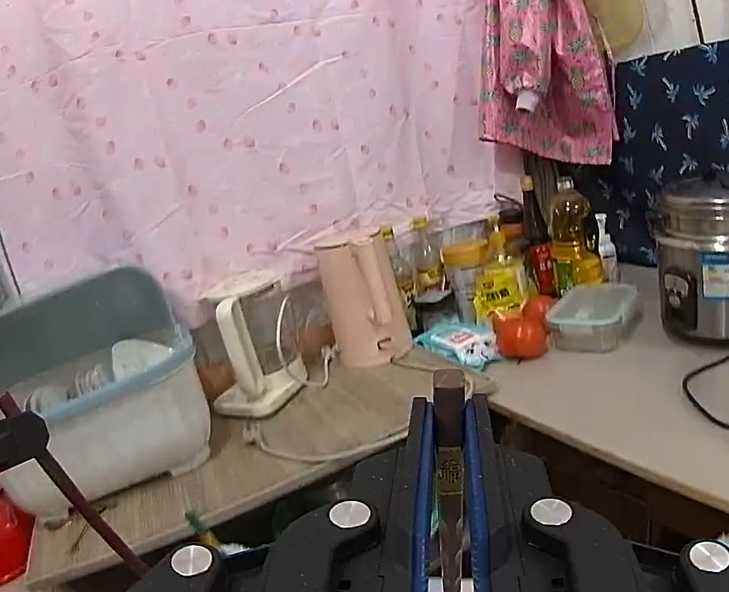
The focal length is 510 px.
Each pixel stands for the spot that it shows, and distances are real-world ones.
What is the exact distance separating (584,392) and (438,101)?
0.778m

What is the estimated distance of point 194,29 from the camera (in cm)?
86.8

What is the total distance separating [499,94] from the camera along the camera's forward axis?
1.047 metres

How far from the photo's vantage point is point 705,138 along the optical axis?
85.6 centimetres

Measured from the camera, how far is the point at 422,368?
91.4cm

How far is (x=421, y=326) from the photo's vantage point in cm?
109.2

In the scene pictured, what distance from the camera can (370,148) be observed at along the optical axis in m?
1.094

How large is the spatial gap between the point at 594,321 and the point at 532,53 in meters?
0.592

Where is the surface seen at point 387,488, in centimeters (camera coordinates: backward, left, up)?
(-8.8, -0.3, -3.5)

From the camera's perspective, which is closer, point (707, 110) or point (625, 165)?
point (707, 110)

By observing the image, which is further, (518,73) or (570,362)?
(518,73)

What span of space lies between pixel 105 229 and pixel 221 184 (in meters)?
0.245

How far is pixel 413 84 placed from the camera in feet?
3.719

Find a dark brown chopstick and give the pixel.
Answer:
(449, 527)

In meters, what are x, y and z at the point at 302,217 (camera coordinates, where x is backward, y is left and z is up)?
(-1.046, 0.130, 0.160)

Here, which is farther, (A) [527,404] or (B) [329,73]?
(B) [329,73]

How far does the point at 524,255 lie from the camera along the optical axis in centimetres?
106.1

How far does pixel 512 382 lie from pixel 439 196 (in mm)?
544
